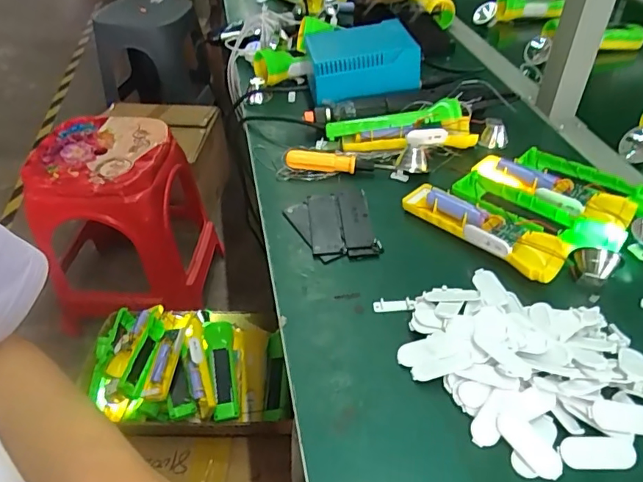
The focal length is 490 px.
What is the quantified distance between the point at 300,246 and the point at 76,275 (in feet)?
4.75

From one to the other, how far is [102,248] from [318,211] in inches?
51.81

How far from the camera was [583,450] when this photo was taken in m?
0.34

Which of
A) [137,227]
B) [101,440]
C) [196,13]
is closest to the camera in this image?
[101,440]

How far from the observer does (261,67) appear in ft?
2.46

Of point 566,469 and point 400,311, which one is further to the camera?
point 400,311

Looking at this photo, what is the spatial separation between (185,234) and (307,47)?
1.20 meters

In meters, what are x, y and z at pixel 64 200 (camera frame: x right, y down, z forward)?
(-0.583, -0.092, 1.115)

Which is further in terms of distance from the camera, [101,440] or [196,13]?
[196,13]

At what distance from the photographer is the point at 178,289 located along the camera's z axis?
4.192 ft

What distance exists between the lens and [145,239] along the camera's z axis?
1152 millimetres

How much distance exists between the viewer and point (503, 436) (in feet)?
1.12

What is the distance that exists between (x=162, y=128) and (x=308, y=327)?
0.98m

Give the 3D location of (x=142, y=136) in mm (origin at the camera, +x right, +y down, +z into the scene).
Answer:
(-456, -266, 1250)

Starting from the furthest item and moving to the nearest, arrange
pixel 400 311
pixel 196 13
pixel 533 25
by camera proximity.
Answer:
pixel 196 13, pixel 533 25, pixel 400 311

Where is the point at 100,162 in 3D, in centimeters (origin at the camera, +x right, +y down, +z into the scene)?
(-52.6, -18.8, 117.0)

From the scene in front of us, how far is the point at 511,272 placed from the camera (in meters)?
0.46

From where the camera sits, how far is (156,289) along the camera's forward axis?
1.26 m

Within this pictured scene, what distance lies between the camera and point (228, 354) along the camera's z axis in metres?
0.87

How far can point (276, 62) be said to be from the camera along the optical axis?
743mm

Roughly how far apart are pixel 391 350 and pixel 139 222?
880 mm

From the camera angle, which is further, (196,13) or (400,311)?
(196,13)

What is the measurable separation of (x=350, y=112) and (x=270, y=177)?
146 mm
